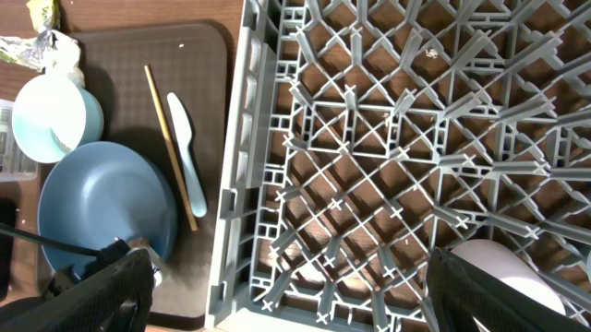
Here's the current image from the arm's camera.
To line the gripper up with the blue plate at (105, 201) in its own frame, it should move 27.2 cm to the left and 15.6 cm down.
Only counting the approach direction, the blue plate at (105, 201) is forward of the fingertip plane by 29.5 cm.
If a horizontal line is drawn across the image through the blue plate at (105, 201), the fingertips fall below it.
